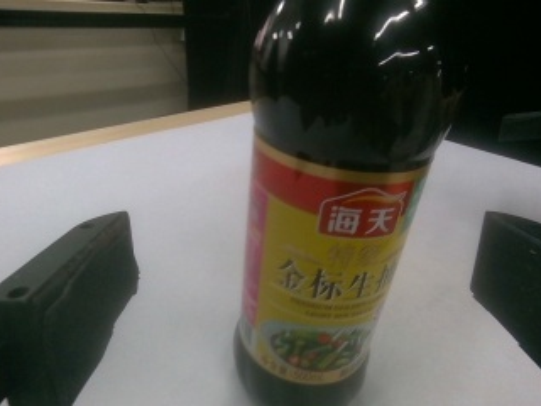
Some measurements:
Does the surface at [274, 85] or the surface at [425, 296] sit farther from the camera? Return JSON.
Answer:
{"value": "surface at [425, 296]"}
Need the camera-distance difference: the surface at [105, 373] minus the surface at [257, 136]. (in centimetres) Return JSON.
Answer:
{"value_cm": 6.6}
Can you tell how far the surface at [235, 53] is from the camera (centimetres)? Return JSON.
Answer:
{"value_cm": 136.7}
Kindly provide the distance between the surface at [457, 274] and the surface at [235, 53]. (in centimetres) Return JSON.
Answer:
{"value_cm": 127.7}
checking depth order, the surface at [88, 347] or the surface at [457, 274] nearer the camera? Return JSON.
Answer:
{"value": "surface at [88, 347]"}
